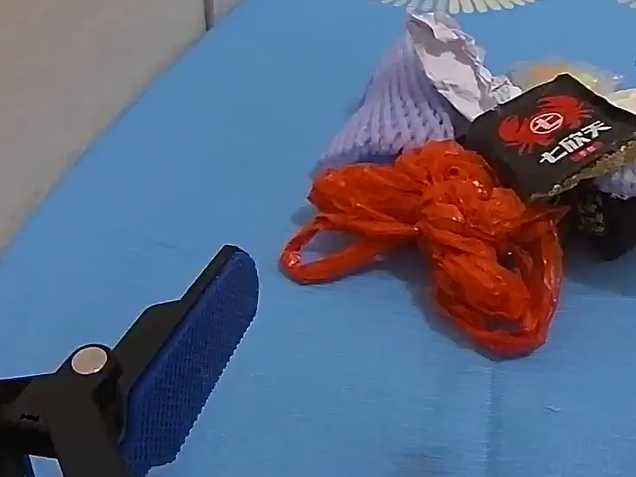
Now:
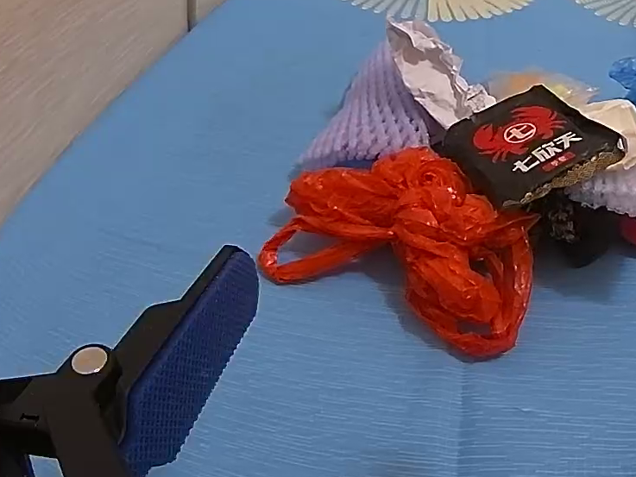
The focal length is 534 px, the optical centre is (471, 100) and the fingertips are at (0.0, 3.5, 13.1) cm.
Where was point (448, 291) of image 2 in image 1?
[475, 288]
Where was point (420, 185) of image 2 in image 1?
[445, 180]
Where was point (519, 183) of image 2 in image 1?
[546, 175]
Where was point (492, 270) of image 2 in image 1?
[520, 265]
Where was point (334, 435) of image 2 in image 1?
[357, 436]
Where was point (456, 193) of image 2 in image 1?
[482, 187]
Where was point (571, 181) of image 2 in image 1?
[600, 172]
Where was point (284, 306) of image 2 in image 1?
[306, 306]
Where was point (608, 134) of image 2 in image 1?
out of view
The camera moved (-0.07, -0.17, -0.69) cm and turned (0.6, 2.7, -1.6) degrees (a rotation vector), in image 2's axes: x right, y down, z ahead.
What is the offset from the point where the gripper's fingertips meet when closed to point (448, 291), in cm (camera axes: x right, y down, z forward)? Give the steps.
Match in image 1: (475, 288)
Lens distortion: small
Without the rotation = (475, 288) rotated by (-0.6, -2.7, 1.6) degrees = (444, 294)
Shift in x = 444 - 448 = -4 px, too small to triangulate
Depth ≈ 21.7 cm
Right of the camera ≈ -1.0 cm
Down from the camera ≈ 8.1 cm
From the fingertips = (right, down, depth) - fingertips = (-1.0, 8.1, 21.7) - (0.0, 3.5, 13.1) = (-1.0, 4.6, 8.6) cm
Would the fingertips close on that exact spot? no
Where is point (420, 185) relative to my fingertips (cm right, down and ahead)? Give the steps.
Match in image 1: (445, 180)
Lens distortion: small
Without the rotation = (445, 180) rotated by (-0.6, -2.7, 1.6) degrees = (417, 185)
Shift in x = 417 - 420 = -3 px, too small to triangulate
Depth ≈ 25.4 cm
Right of the camera = (x - centre x) × depth / focal length = (420 - 471) × 25.4 / 534 = -2.4 cm
Down from the camera = (y - centre y) × depth / focal length = (185 - 100) × 25.4 / 534 = 4.0 cm
From the fingertips = (right, down, depth) - fingertips = (-2.4, 4.0, 25.4) - (0.0, 3.5, 13.1) = (-2.4, 0.5, 12.3) cm
Would the fingertips close on that exact spot? no
